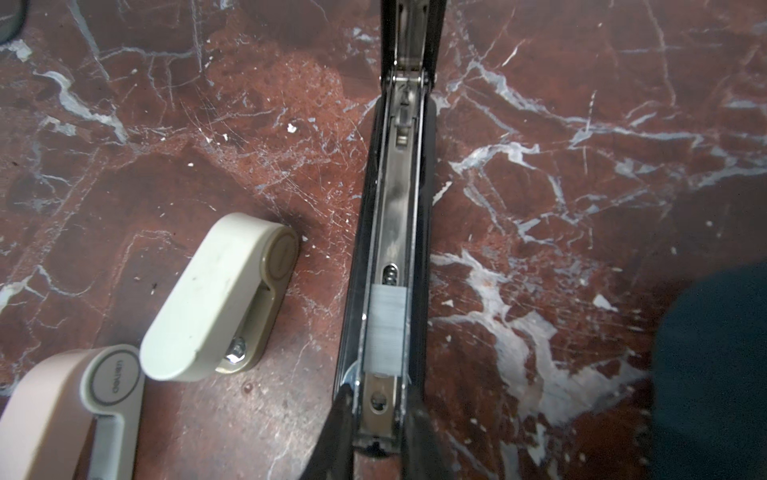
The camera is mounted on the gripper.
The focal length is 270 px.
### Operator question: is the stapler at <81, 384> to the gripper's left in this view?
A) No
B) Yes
B

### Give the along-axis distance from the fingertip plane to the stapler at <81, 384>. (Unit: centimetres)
1.2 cm

